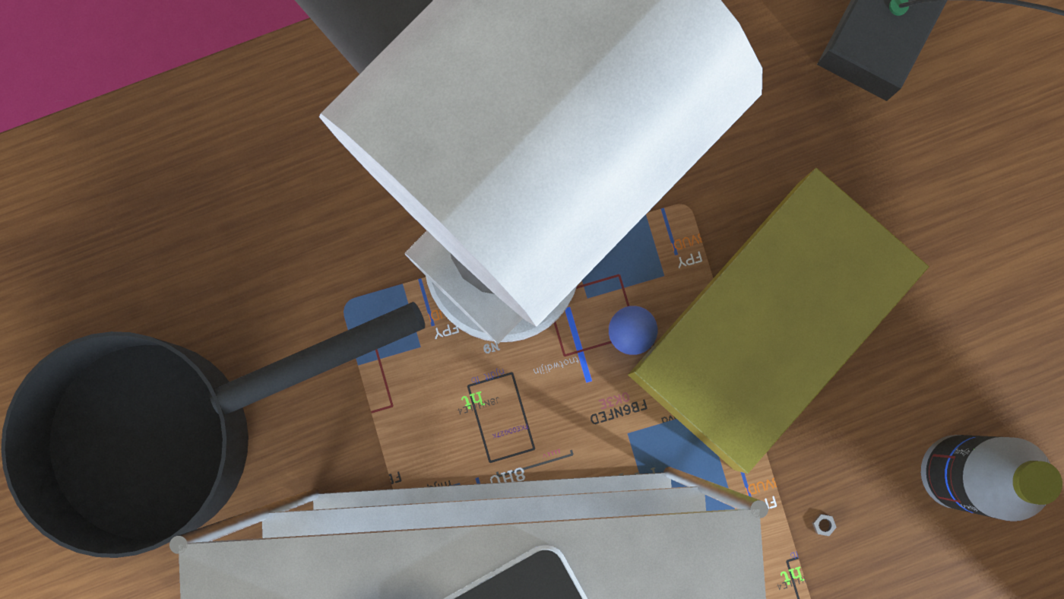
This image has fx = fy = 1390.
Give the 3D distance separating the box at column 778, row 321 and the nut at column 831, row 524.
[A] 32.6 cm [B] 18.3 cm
B
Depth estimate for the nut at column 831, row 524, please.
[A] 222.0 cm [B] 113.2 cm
B
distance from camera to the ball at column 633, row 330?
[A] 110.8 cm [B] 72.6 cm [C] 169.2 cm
A
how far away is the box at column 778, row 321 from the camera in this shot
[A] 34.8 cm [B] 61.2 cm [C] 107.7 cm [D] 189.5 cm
C
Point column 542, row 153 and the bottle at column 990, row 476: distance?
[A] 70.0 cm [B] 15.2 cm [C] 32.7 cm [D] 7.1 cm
A
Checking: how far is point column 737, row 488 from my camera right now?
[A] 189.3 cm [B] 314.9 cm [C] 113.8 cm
C
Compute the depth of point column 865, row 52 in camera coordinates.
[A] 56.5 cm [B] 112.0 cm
B
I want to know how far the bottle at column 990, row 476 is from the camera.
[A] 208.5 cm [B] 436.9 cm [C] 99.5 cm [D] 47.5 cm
C
